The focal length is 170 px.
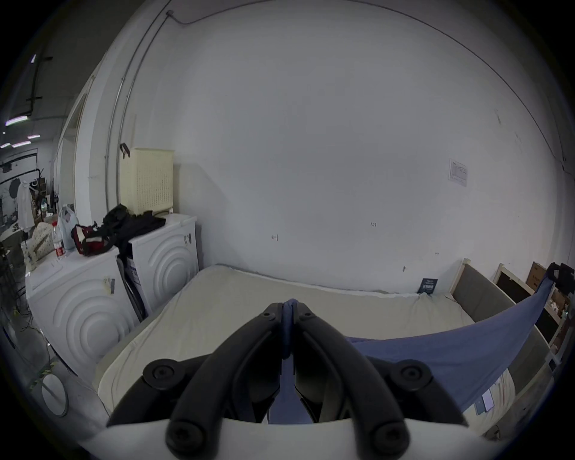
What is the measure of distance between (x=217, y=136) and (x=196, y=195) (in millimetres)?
504

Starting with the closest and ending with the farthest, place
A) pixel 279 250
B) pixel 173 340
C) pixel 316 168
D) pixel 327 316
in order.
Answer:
1. pixel 173 340
2. pixel 327 316
3. pixel 316 168
4. pixel 279 250

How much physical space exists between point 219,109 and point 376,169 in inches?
47.51

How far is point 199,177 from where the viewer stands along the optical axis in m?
1.194

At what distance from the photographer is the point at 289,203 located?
43.60 inches

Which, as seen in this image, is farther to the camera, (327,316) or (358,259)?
(358,259)

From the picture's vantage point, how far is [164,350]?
17.98 inches

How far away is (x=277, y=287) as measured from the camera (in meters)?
1.034

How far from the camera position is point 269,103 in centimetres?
94.9

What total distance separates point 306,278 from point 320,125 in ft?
3.467

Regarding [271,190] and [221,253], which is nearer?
[271,190]

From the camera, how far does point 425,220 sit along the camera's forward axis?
93.4 cm

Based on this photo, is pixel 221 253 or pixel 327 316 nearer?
pixel 327 316

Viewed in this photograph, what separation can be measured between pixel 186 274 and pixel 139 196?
64.7 centimetres

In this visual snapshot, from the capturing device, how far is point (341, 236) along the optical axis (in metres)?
1.091

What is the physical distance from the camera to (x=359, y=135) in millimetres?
900

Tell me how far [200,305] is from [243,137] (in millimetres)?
1093

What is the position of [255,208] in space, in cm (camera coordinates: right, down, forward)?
(-22.6, -15.7, 116.5)

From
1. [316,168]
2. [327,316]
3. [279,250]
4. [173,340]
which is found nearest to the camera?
[173,340]

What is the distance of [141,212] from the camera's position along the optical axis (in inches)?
33.36

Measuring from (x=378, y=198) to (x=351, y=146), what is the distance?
37.4 centimetres

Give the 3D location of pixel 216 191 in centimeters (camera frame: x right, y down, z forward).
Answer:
(-53.2, -29.6, 119.1)

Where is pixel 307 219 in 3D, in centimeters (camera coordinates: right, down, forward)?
(12.9, -7.3, 111.1)
